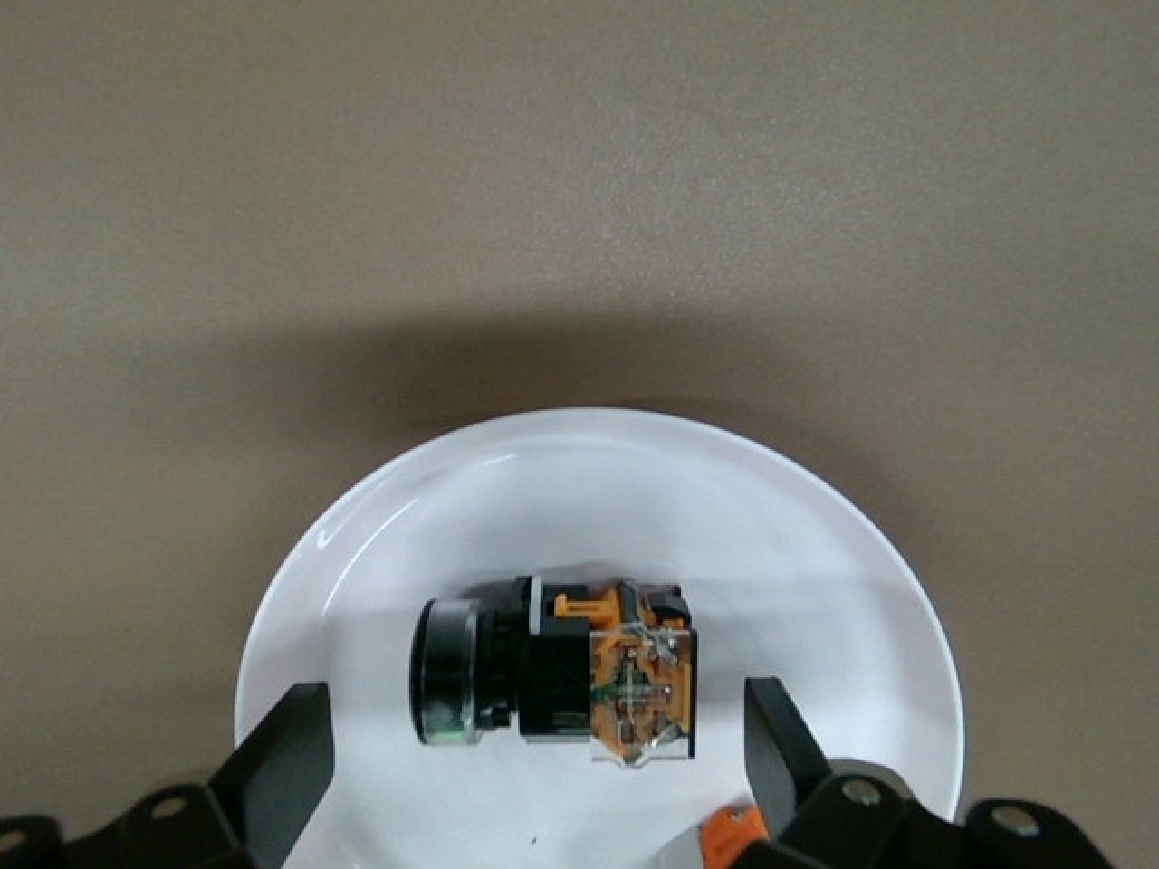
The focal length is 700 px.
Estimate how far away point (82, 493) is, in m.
0.19
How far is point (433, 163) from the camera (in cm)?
16.9
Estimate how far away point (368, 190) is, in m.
0.17
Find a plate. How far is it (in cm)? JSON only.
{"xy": [803, 596], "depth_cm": 18.2}
